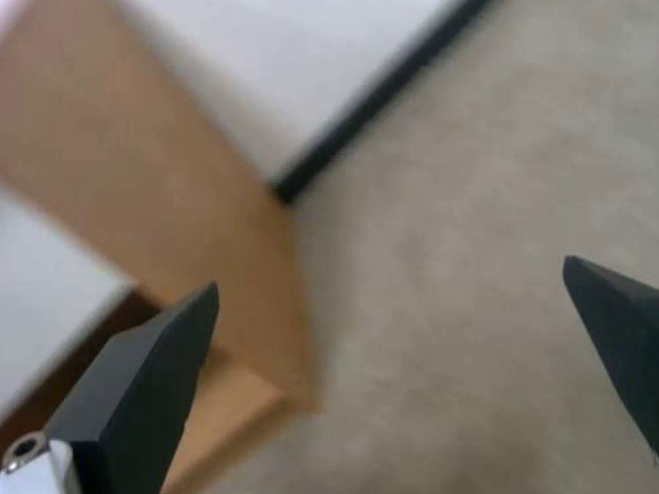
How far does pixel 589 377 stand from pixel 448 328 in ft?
0.515

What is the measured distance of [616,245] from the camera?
42.1 centimetres

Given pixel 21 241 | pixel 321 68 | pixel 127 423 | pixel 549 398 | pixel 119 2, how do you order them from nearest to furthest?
pixel 127 423 → pixel 21 241 → pixel 549 398 → pixel 119 2 → pixel 321 68

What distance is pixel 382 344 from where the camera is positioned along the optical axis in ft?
1.813

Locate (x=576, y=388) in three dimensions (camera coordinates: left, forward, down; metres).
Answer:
(-0.237, 0.393, 0.102)

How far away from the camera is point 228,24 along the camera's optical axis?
62.2cm

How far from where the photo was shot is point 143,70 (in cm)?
56.9

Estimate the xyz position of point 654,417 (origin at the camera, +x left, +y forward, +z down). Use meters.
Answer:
(-0.069, 0.086, 0.027)

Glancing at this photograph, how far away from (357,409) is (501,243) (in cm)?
23.6

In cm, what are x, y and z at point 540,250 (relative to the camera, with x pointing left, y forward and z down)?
(-24.1, 47.0, 0.3)

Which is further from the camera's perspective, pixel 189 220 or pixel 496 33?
pixel 496 33

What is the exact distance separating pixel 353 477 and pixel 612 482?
26.9 centimetres

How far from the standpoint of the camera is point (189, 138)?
59.9 cm

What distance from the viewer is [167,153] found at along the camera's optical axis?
0.531 meters

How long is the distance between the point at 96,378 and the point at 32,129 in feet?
1.163

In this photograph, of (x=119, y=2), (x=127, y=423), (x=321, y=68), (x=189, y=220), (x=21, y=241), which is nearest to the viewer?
(x=127, y=423)

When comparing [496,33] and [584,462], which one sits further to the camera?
[496,33]

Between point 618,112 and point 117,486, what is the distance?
0.567 m

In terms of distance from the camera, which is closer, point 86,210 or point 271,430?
point 86,210

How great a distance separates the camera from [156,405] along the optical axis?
0.093 m

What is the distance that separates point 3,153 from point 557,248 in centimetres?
51.7

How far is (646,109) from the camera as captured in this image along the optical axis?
454 mm

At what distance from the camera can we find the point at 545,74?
22.03 inches
